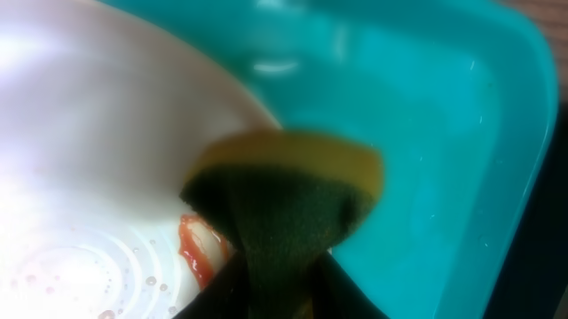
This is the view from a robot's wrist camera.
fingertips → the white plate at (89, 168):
68 millimeters
